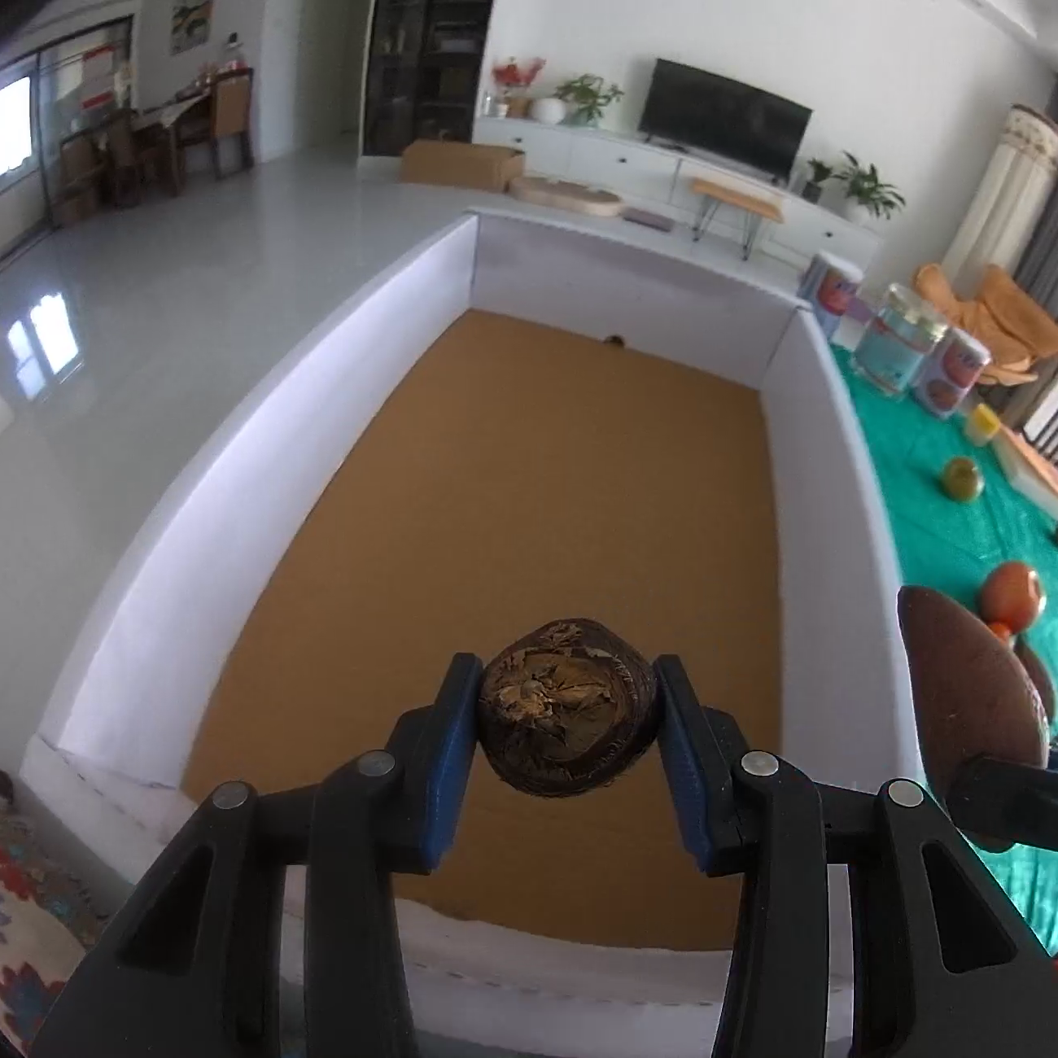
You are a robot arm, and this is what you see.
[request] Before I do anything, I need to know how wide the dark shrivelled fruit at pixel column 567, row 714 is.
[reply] Around 41 millimeters
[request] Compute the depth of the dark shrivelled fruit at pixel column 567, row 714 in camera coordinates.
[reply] Around 103 millimeters
